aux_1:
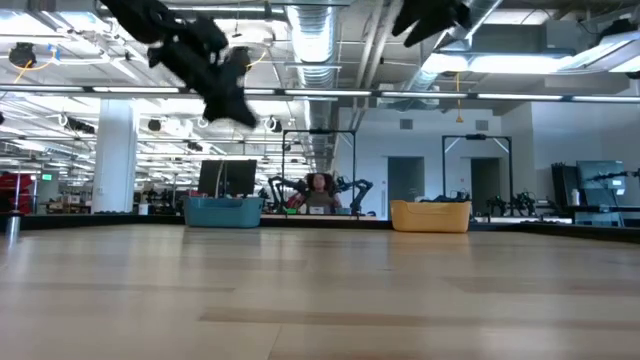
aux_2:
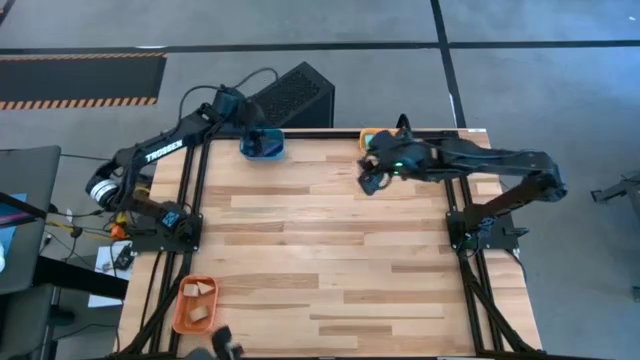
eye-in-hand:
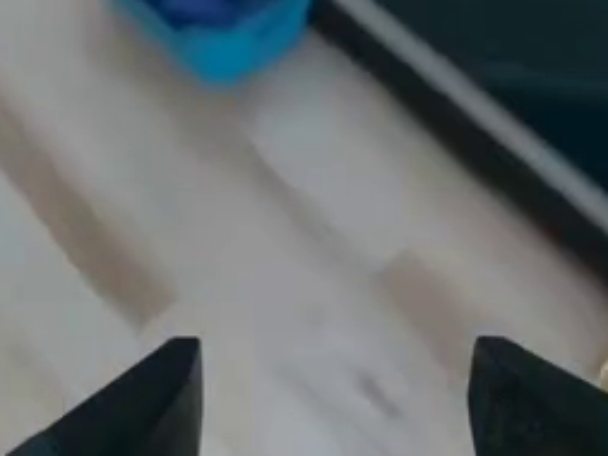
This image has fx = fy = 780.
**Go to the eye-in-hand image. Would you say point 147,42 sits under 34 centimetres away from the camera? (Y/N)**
N

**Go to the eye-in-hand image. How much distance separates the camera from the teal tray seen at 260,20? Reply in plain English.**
The teal tray seen at 260,20 sits about 46.3 centimetres away.

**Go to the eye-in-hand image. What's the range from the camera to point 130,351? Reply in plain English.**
I'd say 41.6 centimetres.

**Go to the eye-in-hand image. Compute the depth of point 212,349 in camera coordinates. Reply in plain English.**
42.0 centimetres from the camera.

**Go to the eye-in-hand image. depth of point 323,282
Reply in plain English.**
44.5 centimetres or so.

